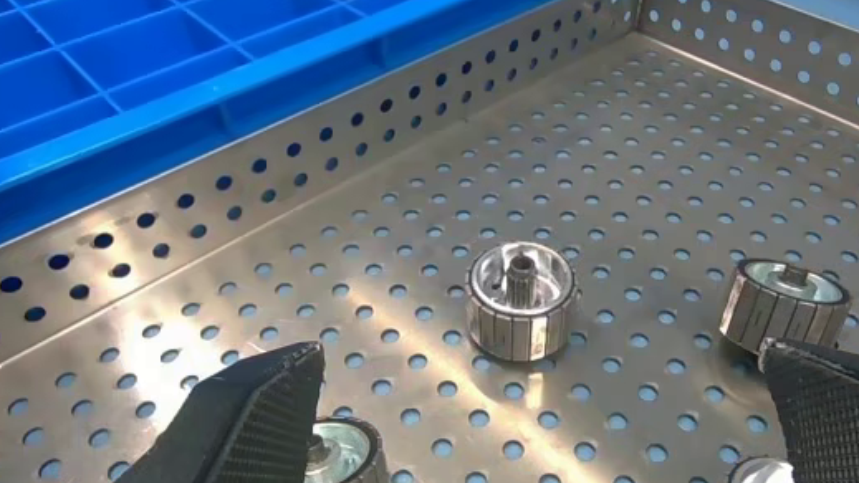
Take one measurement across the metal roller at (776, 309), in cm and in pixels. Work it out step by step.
Real size ≈ 3.7 cm
Edge pixels: (729, 296), (840, 328)
Size in the image = √((840 − 729)² + (328 − 296)²) = 116 px
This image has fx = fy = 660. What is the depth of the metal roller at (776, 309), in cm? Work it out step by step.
Distance = focal length × real size / size in the image = 660 × 3.7 / 116 = 21.1 cm
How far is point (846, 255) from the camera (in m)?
0.275
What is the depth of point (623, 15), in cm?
38.7
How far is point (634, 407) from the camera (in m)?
0.222
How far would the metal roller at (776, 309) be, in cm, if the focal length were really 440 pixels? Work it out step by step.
Distance = focal length × real size / size in the image = 440 × 3.7 / 116 = 14.0 cm
